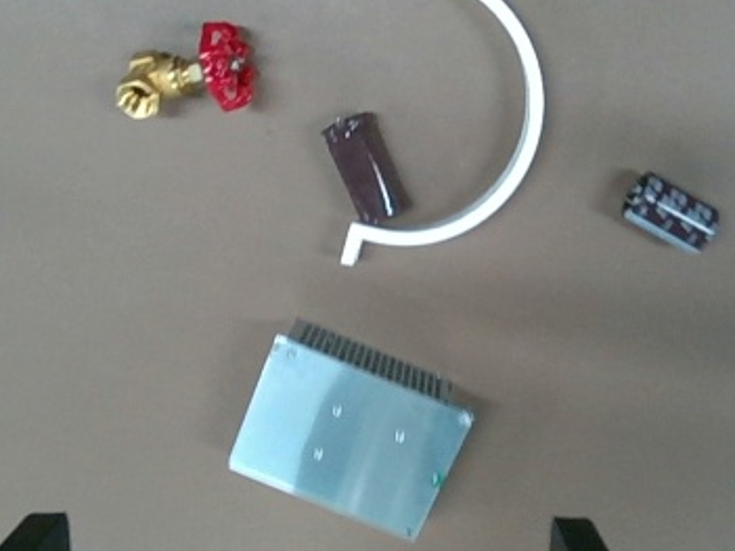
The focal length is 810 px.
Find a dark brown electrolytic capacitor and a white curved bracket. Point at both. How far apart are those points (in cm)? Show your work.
Dark brown electrolytic capacitor: at (365, 166), depth ≈ 47.8 cm
White curved bracket: at (453, 225), depth ≈ 48.1 cm
Gap in the image plane ≈ 6.2 cm
Depth gap = 48.1 - 47.8 = 0.3 cm
Straight-line distance = √(gap in the image plane² + depth gap²) = √(6.2² + 0.3²) = 6.2 cm
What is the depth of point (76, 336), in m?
0.548
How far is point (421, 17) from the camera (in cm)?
46.9
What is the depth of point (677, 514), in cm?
53.7
